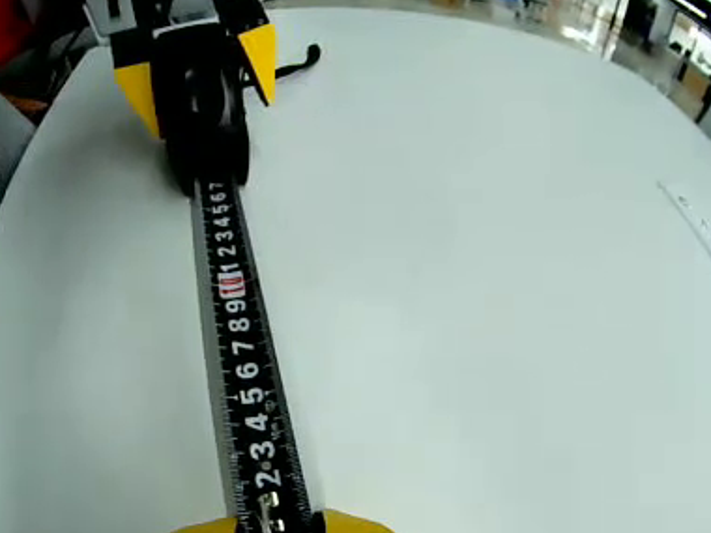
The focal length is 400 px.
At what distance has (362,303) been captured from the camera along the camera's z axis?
6.86 inches

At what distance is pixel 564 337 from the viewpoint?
0.584 ft

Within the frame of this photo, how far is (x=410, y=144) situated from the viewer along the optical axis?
0.838 feet

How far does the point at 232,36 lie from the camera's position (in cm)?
19.3

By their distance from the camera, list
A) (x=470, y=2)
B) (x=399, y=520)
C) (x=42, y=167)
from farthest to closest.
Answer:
(x=470, y=2)
(x=42, y=167)
(x=399, y=520)

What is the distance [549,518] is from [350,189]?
0.190 meters

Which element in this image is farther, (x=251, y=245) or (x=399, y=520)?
(x=251, y=245)

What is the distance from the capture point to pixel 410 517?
12.1 centimetres

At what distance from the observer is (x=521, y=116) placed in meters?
0.314

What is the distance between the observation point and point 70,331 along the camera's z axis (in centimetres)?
14.8

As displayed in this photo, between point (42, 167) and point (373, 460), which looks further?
point (42, 167)

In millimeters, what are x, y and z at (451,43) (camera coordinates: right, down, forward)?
(127, -269, 417)

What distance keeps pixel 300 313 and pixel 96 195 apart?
15.5 centimetres

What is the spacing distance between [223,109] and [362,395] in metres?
0.158

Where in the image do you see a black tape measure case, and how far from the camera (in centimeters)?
[199,103], 18.5 centimeters

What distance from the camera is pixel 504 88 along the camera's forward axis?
0.349 meters

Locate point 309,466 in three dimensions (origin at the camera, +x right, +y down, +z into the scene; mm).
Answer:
(-15, 71, 129)

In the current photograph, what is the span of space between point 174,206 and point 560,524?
24.6cm
